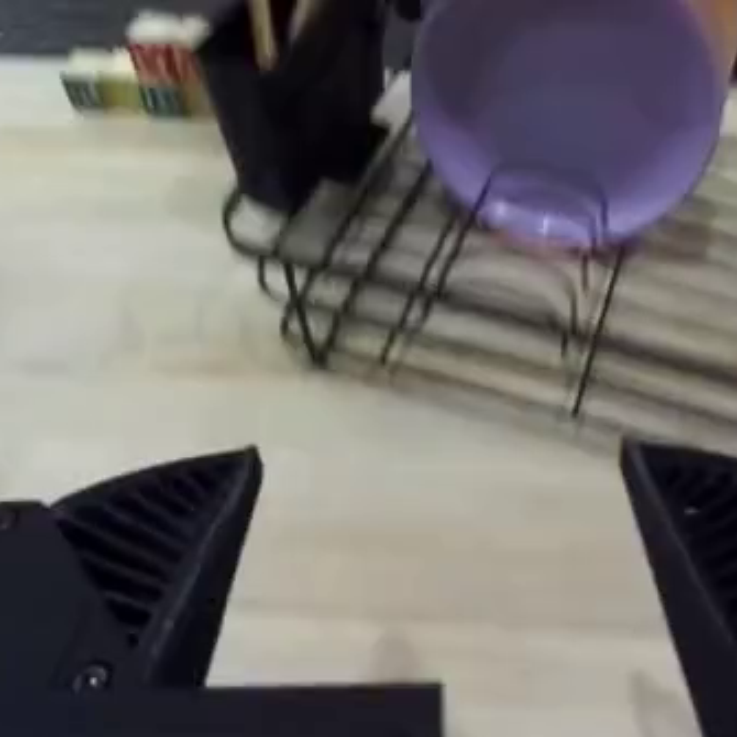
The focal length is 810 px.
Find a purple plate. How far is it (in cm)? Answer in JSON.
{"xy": [568, 89], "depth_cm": 46.0}
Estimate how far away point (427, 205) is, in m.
0.55
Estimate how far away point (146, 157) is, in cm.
58.4
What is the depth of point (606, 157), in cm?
47.9
